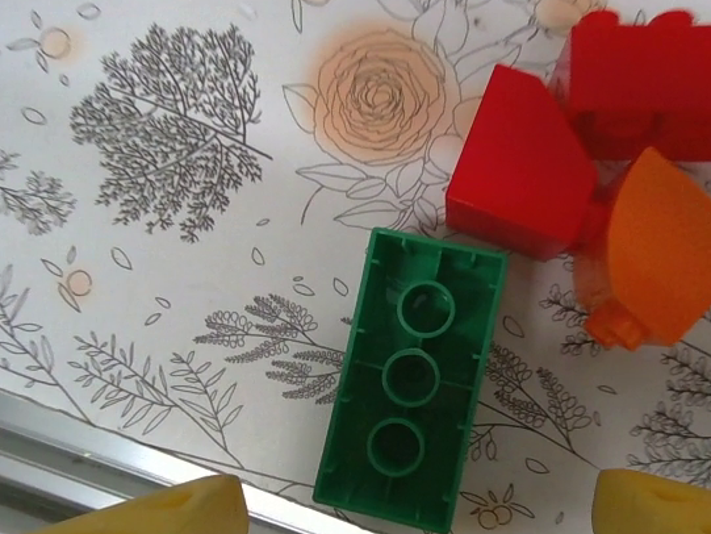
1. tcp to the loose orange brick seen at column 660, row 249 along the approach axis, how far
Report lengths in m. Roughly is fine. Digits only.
0.03
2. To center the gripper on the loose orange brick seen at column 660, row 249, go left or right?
right
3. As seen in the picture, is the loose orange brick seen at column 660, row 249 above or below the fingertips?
above
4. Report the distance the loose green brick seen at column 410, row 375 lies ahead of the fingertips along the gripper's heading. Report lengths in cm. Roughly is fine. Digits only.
3
